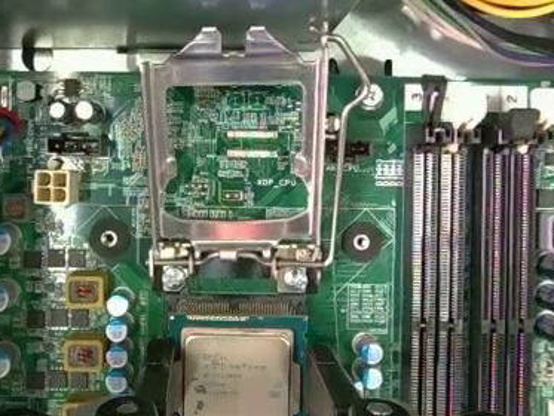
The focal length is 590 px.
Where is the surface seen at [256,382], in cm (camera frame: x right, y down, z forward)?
(-0.6, 4.7, 16.1)

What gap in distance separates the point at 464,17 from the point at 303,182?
0.209 ft

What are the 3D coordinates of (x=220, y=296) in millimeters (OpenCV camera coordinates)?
(-17, 26, 175)

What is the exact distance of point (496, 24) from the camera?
0.18m

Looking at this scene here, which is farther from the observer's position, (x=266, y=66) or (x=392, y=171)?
(x=392, y=171)

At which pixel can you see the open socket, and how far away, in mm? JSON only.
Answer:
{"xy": [235, 312], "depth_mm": 163}

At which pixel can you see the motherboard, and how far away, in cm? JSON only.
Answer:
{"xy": [398, 308], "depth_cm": 18.2}

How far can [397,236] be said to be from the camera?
0.18 metres

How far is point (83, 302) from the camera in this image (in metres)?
0.17

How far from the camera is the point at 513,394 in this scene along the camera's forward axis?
181mm

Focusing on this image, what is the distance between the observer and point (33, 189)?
0.552ft

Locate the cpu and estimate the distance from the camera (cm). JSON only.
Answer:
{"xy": [235, 387], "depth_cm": 16.1}

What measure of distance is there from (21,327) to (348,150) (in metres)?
0.11

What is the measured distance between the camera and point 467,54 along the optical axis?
18.7cm

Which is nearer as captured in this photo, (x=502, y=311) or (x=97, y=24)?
(x=97, y=24)

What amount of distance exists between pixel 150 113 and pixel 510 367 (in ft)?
0.41

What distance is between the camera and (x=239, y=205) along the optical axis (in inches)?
6.89

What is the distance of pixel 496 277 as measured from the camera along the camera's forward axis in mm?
178

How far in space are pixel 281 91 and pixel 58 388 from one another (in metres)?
0.11

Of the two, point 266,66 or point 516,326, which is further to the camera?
point 516,326
